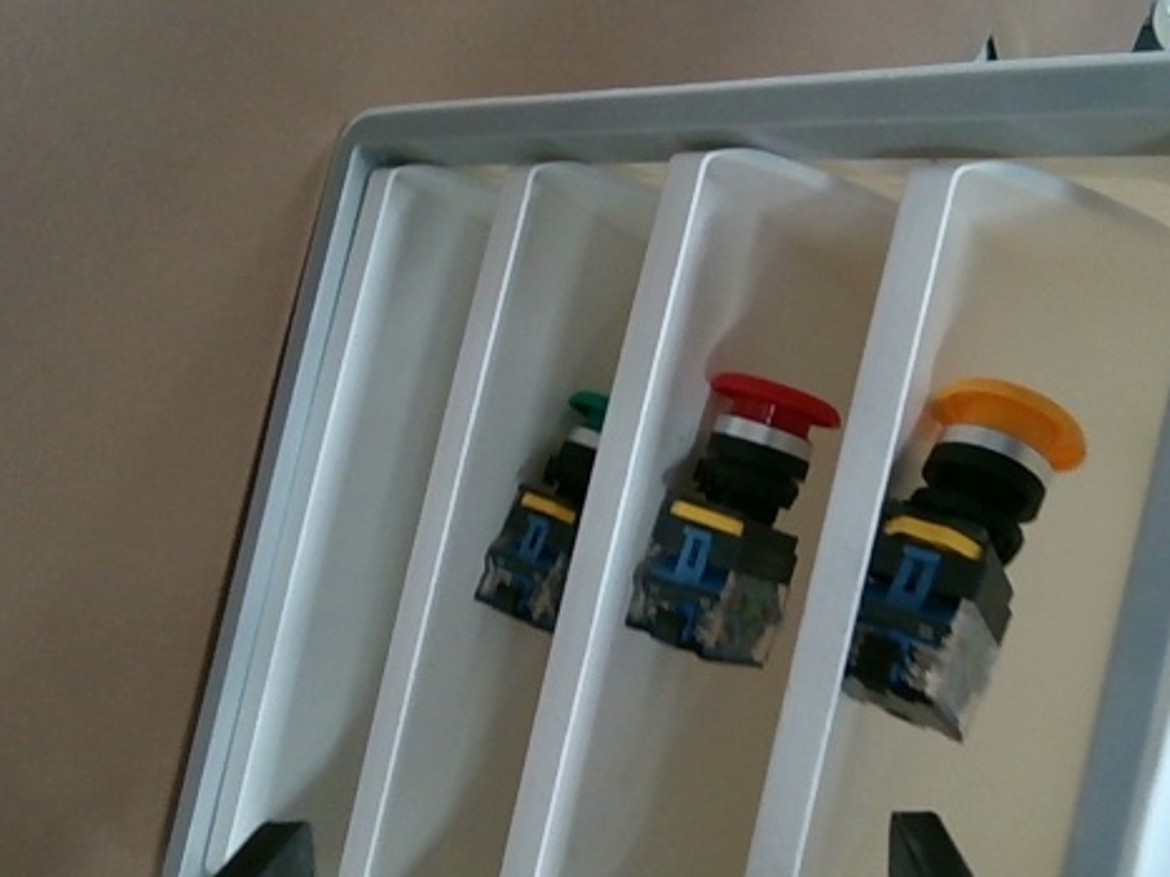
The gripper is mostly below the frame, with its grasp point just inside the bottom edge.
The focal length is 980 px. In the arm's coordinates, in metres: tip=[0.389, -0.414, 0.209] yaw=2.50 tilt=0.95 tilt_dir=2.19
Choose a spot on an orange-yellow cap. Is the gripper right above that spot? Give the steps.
Orange-yellow cap: pixel (1008, 408)
Where the gripper would land: (52, 545)
Error right in the picture ≈ 0.117 m
Error up in the picture ≈ 0.051 m
Picture right, in the arm's axes = (cos(yaw), sin(yaw)) = (cos(2.50), sin(2.50)) = (-0.801, 0.598)
Picture up, in the arm's axes = (-sin(yaw), cos(yaw)) = (-0.598, -0.801)
Move = error right * picture right + error up * picture up = 0.117 * (-0.801, 0.598) + 0.051 * (-0.598, -0.801) = (-0.124, 0.029) m
Goal = tip + move = (0.389, -0.414) + (-0.124, 0.029) = (0.265, -0.385) m
Length of the move = sqrt((-0.124)^2 + 0.029^2) = 0.127 m
Lined up (within 0.02 m)? 0.127 >= 0.02, so no
